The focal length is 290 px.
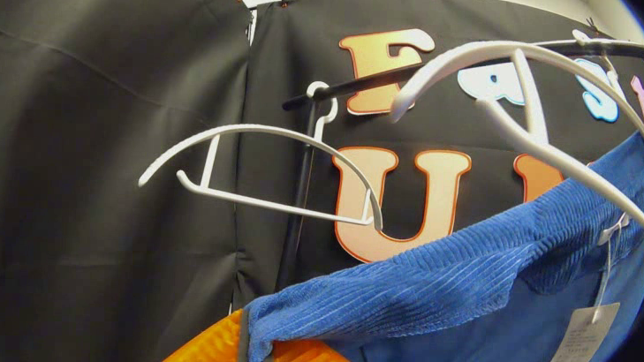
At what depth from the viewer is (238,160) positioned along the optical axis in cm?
76.7

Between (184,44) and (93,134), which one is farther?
(184,44)

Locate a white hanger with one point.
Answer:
[534, 111]

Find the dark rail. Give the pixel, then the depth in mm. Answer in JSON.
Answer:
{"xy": [366, 80], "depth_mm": 320}

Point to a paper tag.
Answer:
(573, 358)

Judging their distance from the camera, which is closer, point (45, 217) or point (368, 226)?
point (45, 217)

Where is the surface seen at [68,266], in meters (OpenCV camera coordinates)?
(-0.385, 0.161, 0.289)

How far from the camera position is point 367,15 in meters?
0.761

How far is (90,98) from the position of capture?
1.074ft

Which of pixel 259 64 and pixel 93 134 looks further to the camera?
pixel 259 64

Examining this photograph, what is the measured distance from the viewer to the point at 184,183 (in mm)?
225

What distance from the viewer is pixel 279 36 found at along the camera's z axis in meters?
0.834

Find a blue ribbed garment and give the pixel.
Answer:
[445,288]

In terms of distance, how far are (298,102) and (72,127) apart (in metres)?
0.360

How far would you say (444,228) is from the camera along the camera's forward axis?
0.607 meters

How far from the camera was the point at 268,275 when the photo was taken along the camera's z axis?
727mm

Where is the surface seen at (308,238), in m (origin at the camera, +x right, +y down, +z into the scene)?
(-0.031, 0.174, 0.734)

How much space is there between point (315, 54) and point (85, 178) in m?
0.721

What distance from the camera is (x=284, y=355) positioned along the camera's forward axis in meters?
0.094

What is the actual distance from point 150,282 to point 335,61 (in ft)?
2.611

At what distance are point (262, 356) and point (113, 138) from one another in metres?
0.478
